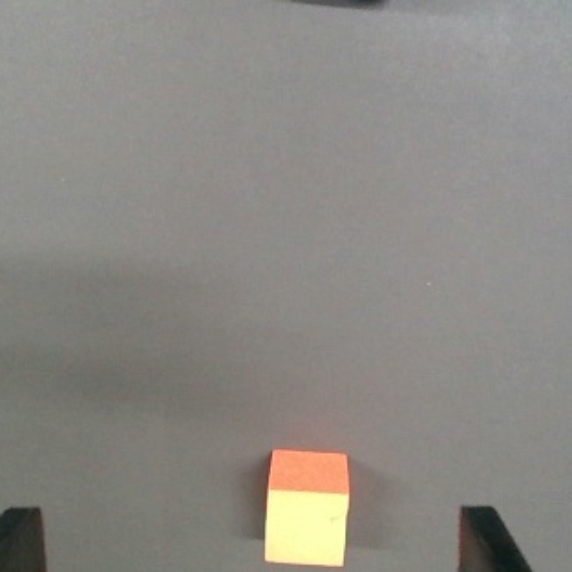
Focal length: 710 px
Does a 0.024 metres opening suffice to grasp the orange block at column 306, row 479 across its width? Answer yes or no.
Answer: no
